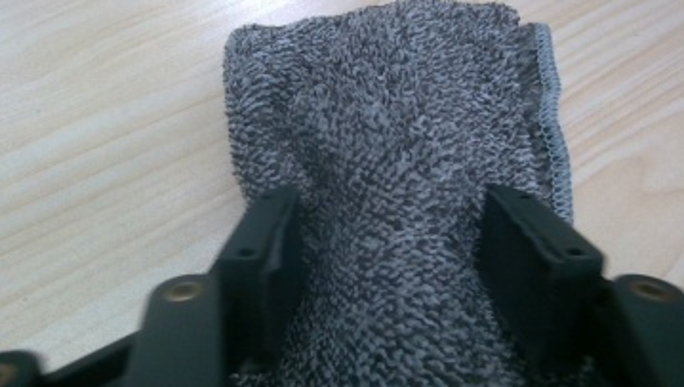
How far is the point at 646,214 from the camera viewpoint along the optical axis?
13.2 centimetres

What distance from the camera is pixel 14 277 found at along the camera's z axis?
122 millimetres

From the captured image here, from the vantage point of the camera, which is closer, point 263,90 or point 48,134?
point 263,90

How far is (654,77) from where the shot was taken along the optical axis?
0.16m

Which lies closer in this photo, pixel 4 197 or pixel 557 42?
pixel 4 197

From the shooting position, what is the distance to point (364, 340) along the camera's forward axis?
0.227 feet

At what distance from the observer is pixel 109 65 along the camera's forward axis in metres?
0.15

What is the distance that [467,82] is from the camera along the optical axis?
0.336 ft

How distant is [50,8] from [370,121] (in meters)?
0.15

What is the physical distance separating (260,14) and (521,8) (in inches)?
4.26

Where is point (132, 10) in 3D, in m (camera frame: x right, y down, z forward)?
(-0.083, -0.073, 0.166)

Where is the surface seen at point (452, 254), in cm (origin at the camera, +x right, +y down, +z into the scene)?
(2.1, 1.2, 7.9)

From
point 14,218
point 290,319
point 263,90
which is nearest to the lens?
point 290,319

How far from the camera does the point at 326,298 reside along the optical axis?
80mm

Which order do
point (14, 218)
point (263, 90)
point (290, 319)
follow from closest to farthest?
1. point (290, 319)
2. point (263, 90)
3. point (14, 218)

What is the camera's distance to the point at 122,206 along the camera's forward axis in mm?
131

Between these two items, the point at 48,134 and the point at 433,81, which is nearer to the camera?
the point at 433,81

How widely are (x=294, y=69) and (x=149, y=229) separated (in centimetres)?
6.8

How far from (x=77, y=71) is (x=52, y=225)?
60 mm

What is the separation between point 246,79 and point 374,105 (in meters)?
0.03

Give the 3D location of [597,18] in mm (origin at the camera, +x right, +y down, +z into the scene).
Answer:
(107, -73, 168)

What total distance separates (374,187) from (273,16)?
4.42 inches

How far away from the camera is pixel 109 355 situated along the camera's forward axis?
6.3 cm
